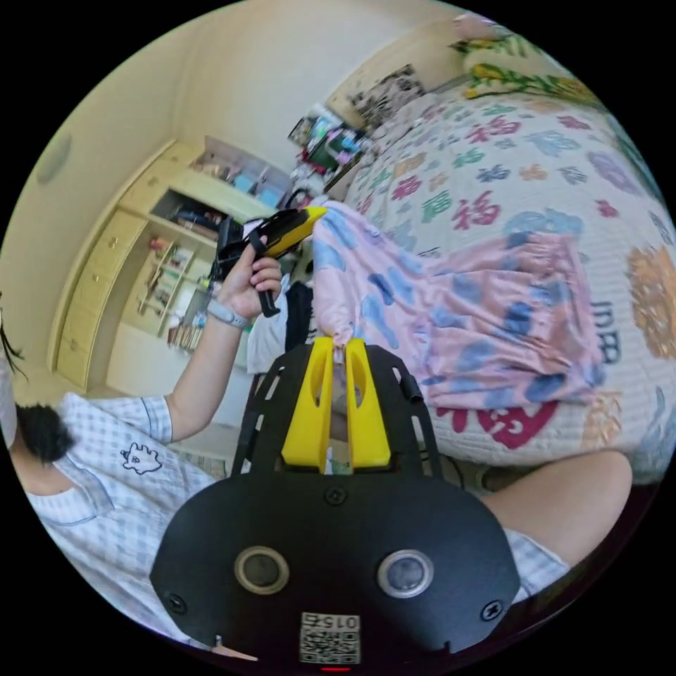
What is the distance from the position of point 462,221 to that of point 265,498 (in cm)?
46.2

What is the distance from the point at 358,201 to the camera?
80.0 centimetres

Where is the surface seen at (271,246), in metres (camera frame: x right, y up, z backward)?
(-0.099, 0.140, -0.261)

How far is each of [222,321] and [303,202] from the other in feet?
5.327

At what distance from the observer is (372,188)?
0.727m

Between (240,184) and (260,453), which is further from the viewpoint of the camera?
(240,184)

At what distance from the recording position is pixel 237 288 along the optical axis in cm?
27.0

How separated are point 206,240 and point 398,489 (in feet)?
7.985

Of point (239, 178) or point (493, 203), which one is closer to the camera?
point (493, 203)

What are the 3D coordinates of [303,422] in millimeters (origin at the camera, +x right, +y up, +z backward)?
(-13, -30, -70)

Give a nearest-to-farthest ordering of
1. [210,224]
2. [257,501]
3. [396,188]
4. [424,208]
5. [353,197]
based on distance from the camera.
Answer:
[257,501], [424,208], [396,188], [353,197], [210,224]

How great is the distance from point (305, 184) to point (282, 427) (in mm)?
2115

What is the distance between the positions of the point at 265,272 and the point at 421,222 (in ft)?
1.240

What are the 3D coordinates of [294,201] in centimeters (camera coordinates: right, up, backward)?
(-38.8, 123.4, -145.8)

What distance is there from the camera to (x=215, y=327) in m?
0.277

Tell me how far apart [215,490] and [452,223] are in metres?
0.479

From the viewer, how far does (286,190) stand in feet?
6.867

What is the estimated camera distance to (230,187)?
1703mm

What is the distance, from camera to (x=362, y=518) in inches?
1.52

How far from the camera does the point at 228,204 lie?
1717 mm

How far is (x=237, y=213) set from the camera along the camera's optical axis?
5.860 ft

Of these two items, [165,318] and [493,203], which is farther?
[165,318]

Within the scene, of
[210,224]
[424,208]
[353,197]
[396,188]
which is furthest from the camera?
[210,224]
